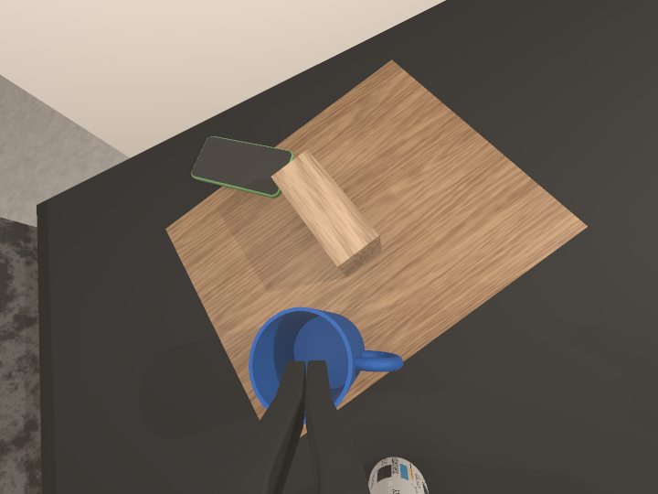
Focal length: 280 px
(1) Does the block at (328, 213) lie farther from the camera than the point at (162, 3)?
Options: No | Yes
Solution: No
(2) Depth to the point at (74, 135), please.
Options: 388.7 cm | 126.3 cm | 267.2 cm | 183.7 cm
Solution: 183.7 cm
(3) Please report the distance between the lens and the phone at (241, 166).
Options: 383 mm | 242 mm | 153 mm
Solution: 383 mm
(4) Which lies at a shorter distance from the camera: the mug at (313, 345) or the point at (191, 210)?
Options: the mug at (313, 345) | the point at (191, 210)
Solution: the mug at (313, 345)
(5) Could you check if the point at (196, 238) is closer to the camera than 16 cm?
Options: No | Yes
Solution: No
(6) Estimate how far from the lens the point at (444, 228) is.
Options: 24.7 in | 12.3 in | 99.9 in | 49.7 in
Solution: 12.3 in
